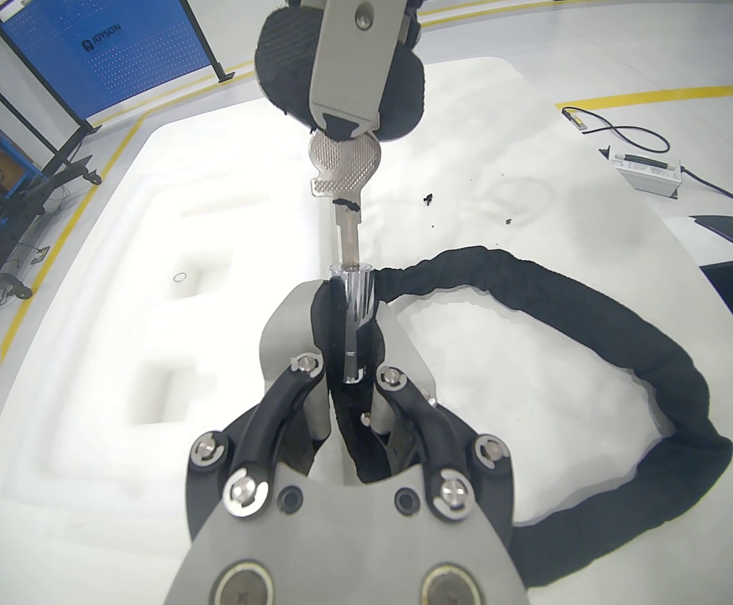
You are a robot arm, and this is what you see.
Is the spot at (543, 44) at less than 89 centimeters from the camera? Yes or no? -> No
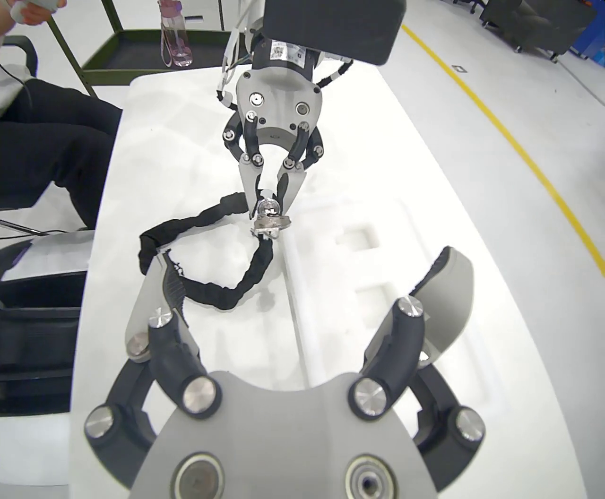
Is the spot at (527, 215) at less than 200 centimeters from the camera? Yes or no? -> Yes
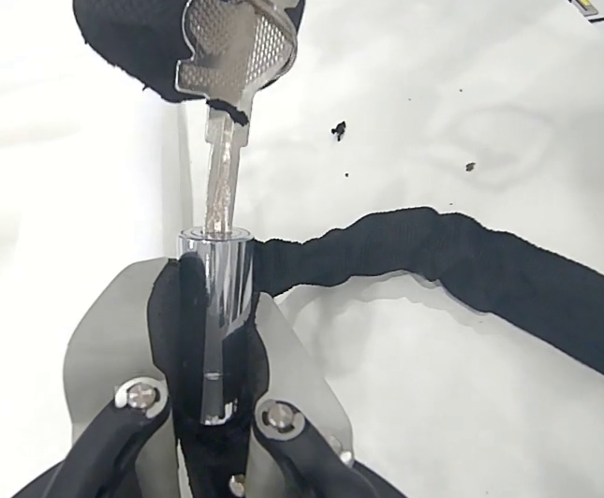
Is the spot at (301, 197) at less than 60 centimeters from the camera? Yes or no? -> Yes
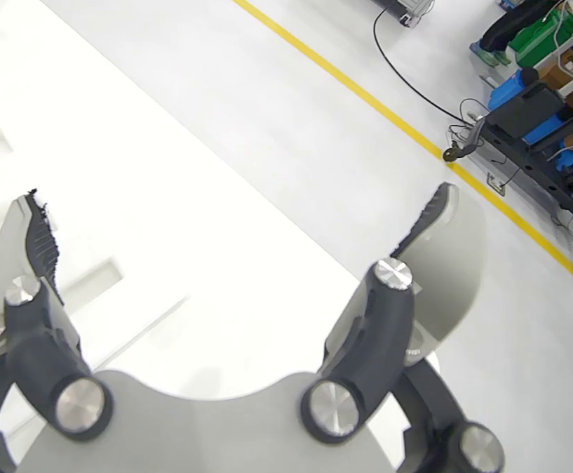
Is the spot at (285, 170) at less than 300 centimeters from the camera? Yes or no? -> Yes
